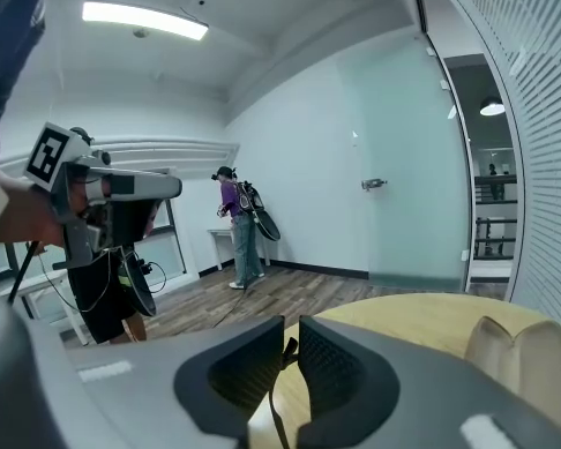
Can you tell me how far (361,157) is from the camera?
144.0cm

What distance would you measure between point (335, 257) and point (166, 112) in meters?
3.23

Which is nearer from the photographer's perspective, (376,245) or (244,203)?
(376,245)

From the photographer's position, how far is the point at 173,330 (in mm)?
1327

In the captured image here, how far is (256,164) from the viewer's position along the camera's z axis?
2463 mm

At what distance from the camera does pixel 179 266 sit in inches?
104.67

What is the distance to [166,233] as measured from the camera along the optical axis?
2.54m

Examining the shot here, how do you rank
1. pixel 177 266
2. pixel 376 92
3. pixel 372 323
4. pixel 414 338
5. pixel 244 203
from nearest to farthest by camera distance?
pixel 414 338
pixel 372 323
pixel 376 92
pixel 244 203
pixel 177 266

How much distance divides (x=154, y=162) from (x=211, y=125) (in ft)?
3.86

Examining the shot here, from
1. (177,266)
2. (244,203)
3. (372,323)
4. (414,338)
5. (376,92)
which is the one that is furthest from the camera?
(177,266)

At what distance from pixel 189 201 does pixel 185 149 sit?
0.80m

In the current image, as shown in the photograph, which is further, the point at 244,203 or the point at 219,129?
the point at 219,129

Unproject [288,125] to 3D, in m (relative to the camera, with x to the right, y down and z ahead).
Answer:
(0.079, -1.197, 1.951)

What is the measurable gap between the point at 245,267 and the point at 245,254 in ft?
0.54

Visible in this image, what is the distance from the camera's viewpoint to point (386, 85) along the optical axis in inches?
44.41

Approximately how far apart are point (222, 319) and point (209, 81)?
142.54 inches

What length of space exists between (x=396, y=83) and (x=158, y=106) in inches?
122.19

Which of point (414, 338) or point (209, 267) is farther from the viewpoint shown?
point (209, 267)

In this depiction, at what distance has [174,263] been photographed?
8.557ft

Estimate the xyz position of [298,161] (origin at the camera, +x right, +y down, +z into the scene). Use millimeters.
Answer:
(201, -734, 1946)

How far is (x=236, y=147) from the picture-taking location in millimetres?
2710

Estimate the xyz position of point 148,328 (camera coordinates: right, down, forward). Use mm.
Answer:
(-1335, 1014, 1356)

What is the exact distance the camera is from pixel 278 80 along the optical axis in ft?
6.31
